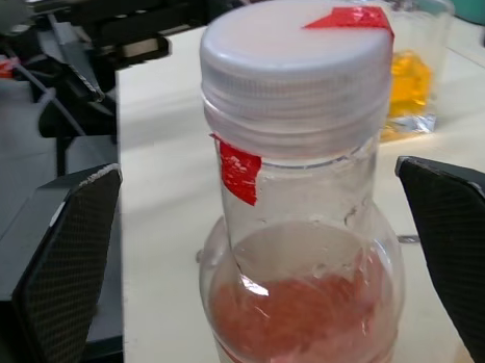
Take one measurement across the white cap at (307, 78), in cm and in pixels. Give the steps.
Physical size ≈ 3.4 cm
Edge pixels: (202, 78), (390, 78)
Size in pixels = 390 - 202 = 188 px
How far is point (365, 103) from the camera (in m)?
0.070
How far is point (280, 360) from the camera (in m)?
0.112
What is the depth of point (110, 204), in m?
0.093
